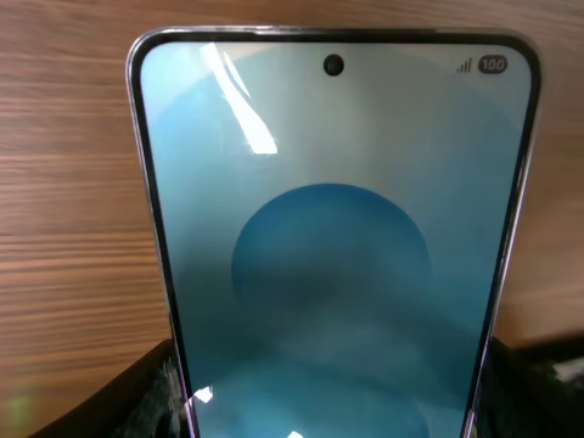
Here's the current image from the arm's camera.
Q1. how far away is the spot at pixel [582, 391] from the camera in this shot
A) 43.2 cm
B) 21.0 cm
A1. A

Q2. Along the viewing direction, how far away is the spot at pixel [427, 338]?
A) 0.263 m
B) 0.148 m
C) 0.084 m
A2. C

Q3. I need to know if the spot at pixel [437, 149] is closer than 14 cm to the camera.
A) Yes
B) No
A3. A

